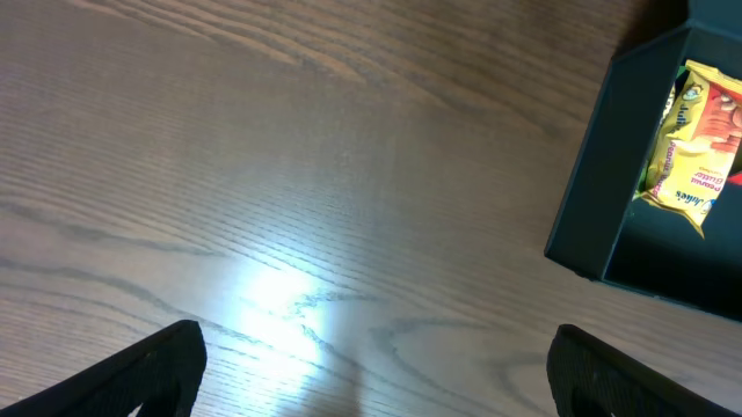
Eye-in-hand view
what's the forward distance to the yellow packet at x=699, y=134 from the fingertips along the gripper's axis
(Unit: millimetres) 193
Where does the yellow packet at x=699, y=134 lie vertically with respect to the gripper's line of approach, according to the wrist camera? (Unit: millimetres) 2 up
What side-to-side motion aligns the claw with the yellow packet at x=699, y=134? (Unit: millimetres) 234 right
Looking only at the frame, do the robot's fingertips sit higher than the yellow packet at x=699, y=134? no
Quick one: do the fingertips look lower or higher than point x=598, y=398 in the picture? higher
